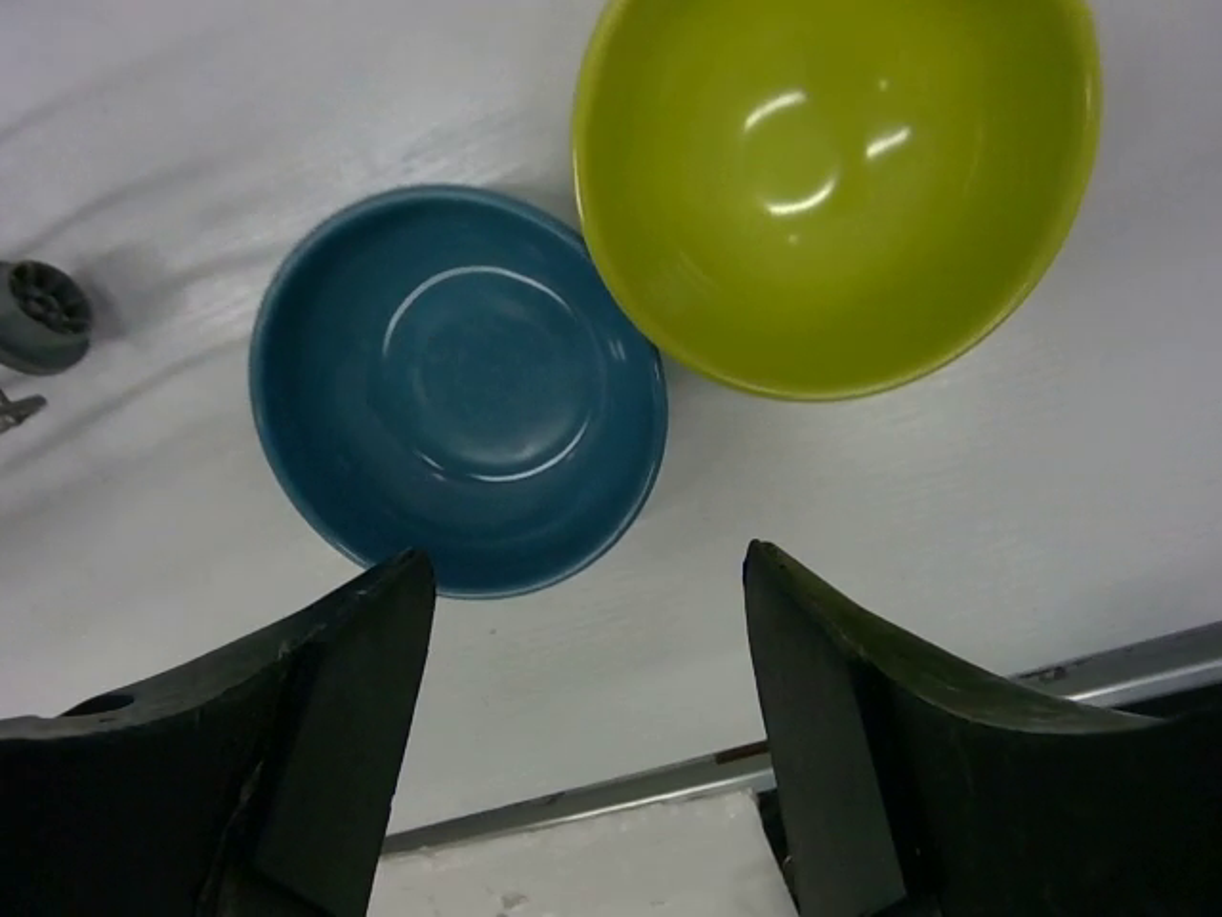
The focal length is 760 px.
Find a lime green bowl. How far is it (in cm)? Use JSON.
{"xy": [829, 186], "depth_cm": 20.2}
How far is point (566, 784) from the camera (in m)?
0.298
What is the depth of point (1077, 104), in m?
0.153
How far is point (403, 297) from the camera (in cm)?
22.9
